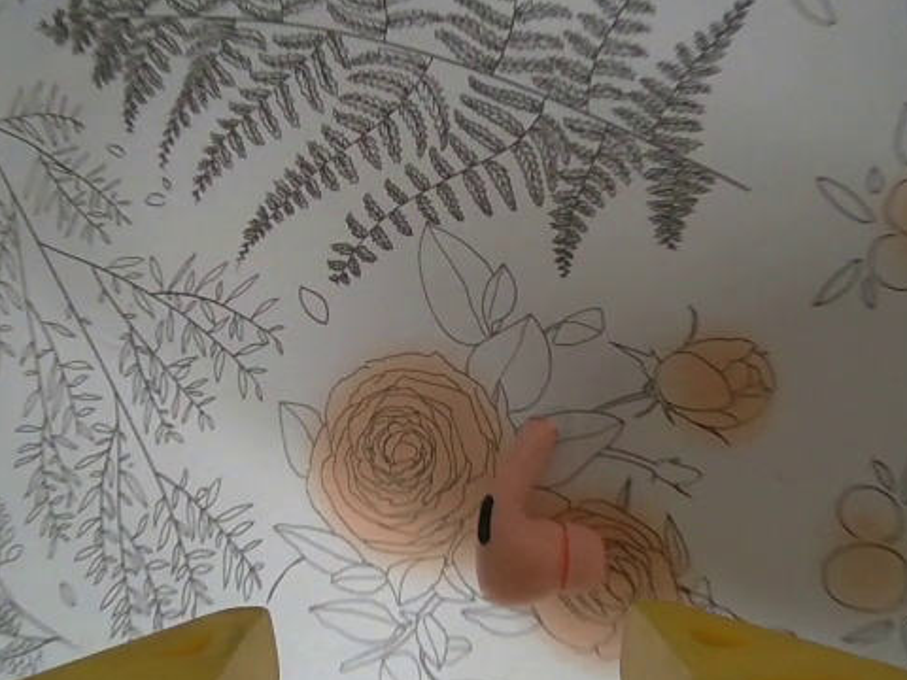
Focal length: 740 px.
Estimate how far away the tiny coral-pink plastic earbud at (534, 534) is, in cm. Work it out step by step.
Real span ≈ 2.6 cm
Edges: (513, 443), (548, 594)
Apparent span = √((548 − 513)² + (594 − 443)²) = 155 px
Distance = focal length × real span ÷ apparent span = 740 × 2.6 ÷ 155 = 12.4 cm
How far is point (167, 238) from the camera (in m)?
0.16
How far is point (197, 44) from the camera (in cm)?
16.4
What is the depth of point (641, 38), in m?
0.14
